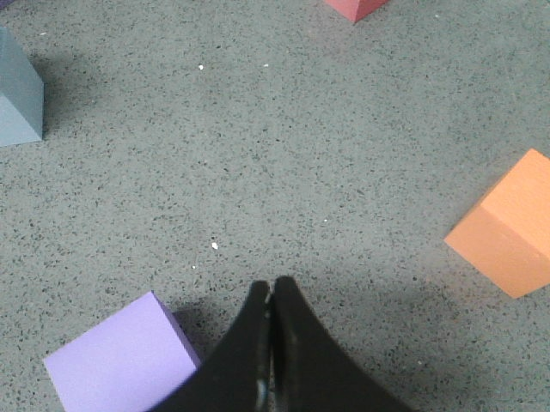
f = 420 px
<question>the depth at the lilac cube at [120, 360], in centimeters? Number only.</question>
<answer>21.3</answer>
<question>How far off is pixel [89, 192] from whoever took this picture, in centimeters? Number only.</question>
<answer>32.0</answer>
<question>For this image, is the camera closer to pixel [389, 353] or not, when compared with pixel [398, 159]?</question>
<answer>Yep</answer>
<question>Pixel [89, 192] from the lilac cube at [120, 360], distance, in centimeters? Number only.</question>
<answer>15.0</answer>
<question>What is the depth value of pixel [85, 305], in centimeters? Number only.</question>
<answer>28.3</answer>
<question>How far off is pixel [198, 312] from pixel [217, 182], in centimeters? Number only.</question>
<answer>9.8</answer>
